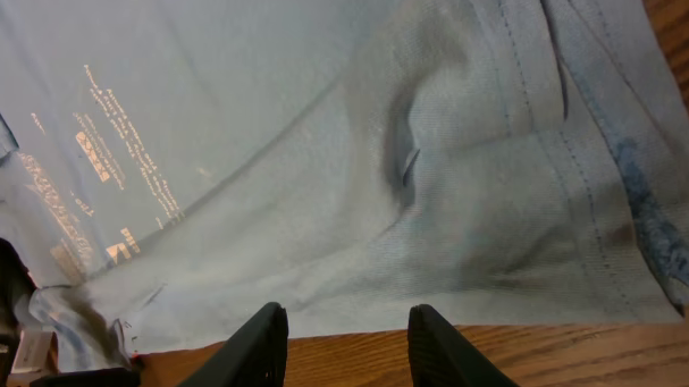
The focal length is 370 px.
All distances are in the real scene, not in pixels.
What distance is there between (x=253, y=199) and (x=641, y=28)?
0.175 metres

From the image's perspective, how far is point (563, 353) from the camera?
0.465 ft

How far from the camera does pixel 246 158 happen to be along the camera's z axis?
0.638ft

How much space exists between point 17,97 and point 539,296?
421mm

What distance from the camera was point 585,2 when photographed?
9.9 centimetres

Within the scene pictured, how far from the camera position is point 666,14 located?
0.091m

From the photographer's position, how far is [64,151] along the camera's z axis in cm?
31.1

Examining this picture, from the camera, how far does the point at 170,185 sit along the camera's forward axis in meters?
0.243

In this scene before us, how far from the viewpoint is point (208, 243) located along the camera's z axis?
0.809ft

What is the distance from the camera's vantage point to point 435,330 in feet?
0.245

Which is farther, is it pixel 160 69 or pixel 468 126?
pixel 160 69

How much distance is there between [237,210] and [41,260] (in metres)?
0.427

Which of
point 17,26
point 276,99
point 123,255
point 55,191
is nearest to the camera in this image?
point 276,99

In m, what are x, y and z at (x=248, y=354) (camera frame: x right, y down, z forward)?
(-0.017, 0.028, 0.065)

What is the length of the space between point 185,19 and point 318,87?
83 millimetres

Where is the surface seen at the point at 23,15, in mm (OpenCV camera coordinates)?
(-229, -127, 260)

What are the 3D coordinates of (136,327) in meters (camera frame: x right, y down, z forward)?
(-0.210, 0.135, 0.372)

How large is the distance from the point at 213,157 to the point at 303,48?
90 millimetres

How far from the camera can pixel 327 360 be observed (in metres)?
0.226

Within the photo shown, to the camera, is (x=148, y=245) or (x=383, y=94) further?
(x=148, y=245)

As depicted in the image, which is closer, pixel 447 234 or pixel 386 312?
pixel 447 234

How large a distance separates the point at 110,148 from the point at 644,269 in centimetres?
31.1

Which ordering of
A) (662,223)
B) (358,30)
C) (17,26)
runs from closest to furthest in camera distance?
(662,223) < (358,30) < (17,26)
